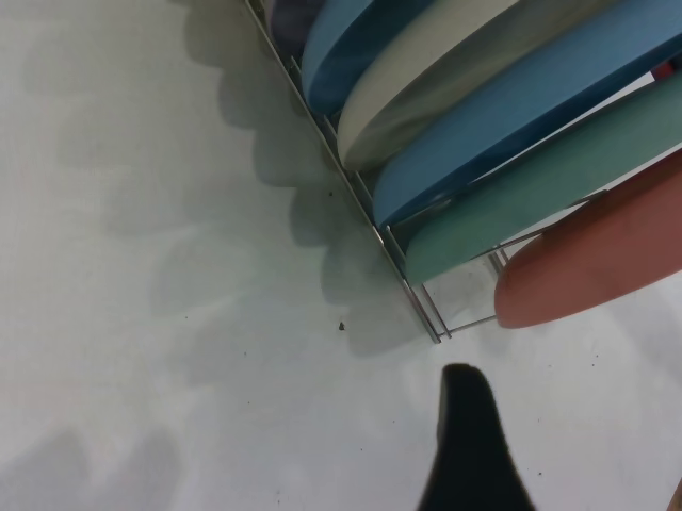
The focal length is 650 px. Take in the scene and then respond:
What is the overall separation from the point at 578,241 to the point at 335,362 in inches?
5.29

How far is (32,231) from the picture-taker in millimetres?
259

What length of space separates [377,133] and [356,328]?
10.3 cm

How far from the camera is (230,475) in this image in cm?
27.7

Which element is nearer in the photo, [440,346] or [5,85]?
[5,85]

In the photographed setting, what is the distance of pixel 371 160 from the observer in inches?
13.05

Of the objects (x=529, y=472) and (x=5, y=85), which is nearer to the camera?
(x=5, y=85)

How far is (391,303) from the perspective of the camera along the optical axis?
35.5 cm

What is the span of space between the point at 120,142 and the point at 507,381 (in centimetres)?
25.4

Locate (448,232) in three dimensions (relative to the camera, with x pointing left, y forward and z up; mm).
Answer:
(-43, 280, 13)

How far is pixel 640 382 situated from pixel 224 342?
1.064 feet

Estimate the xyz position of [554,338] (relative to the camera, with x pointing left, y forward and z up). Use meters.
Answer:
(-0.135, 0.429, -0.050)

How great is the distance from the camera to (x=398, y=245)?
1.156 ft

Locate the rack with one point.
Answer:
(410, 289)

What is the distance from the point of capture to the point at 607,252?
0.767 feet

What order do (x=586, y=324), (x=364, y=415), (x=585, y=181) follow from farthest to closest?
(x=586, y=324)
(x=364, y=415)
(x=585, y=181)

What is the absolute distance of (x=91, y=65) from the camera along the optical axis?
0.291 metres

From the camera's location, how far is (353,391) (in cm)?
32.5
